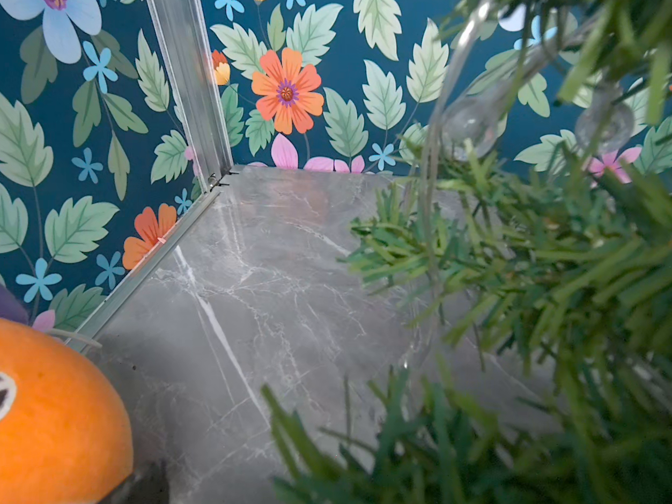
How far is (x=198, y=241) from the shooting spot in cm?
34.7

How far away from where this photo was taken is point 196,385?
0.736ft

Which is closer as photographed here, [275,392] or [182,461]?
[182,461]

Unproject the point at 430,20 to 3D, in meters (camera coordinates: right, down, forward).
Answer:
(0.095, -0.217, 0.373)

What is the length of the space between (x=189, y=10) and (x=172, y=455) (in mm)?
418

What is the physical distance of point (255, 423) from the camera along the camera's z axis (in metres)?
0.203

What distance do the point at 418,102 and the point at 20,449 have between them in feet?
1.371

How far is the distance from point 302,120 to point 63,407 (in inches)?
15.43

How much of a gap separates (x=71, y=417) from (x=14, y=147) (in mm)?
243

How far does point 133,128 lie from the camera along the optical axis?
0.388 m

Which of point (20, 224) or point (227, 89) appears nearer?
point (20, 224)

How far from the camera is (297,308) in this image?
273mm

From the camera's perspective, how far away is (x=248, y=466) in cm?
18.4

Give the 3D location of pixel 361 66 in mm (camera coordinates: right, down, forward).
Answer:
(28, -192, 411)

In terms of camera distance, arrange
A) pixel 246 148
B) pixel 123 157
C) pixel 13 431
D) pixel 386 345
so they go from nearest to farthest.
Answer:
pixel 13 431, pixel 386 345, pixel 123 157, pixel 246 148

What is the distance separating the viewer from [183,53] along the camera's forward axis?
1.397ft

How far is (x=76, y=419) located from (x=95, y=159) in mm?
285

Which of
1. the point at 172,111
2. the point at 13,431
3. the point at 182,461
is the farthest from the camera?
the point at 172,111

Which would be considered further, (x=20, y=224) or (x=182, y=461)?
(x=20, y=224)

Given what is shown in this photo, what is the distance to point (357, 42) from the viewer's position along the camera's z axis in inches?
15.78

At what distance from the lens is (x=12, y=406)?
12.1 centimetres

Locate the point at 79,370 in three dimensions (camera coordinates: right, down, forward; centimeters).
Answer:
(-10.5, 4.6, 14.9)

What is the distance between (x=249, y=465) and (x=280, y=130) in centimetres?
38.3
